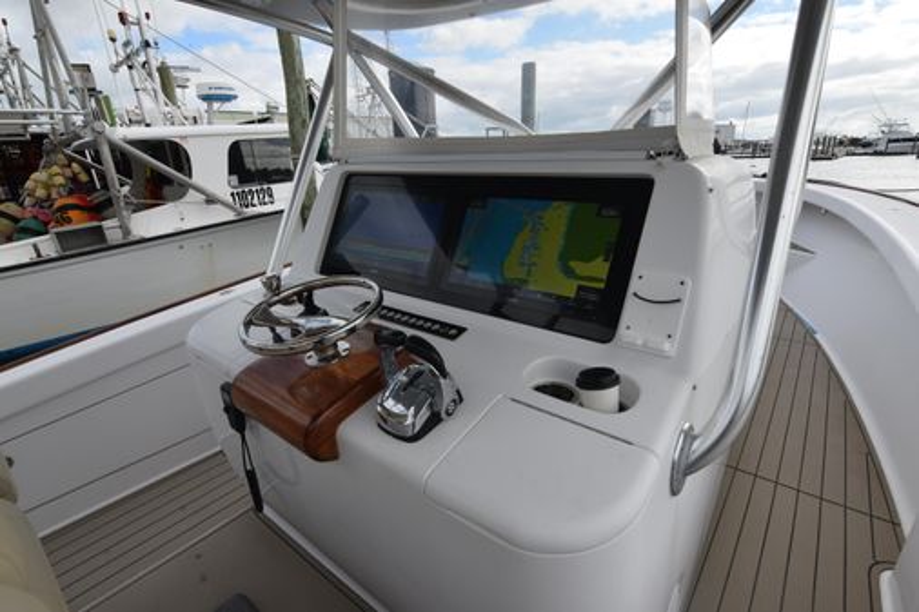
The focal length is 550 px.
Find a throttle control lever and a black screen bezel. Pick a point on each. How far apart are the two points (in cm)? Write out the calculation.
Throttle control lever: pixel (413, 387), depth ≈ 104.7 cm
Black screen bezel: pixel (509, 296), depth ≈ 134.7 cm
Offset in the image plane ≈ 27.5 cm
Depth offset = 134.7 - 104.7 = 30.0 cm
Total distance = √(offset in the image plane² + depth offset²) = √(27.5² + 30.0²) = 40.7 cm
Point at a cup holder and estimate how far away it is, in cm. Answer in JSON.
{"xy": [574, 376], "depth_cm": 117.8}
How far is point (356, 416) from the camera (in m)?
1.103
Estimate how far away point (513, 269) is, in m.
1.351
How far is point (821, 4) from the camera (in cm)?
98.7
